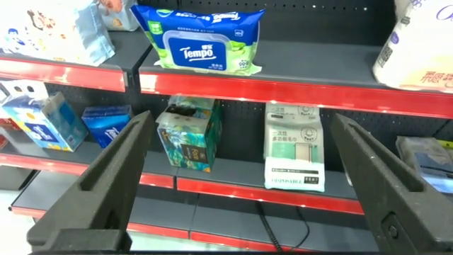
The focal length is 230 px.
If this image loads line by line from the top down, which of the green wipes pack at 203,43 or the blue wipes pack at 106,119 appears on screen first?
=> the green wipes pack
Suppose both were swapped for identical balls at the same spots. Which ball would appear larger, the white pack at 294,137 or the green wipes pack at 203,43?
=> the green wipes pack
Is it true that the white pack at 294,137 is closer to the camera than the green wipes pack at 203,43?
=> no
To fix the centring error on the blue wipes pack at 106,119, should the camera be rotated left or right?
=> left
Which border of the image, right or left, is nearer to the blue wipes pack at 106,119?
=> left
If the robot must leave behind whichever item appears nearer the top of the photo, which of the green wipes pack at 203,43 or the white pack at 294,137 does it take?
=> the white pack
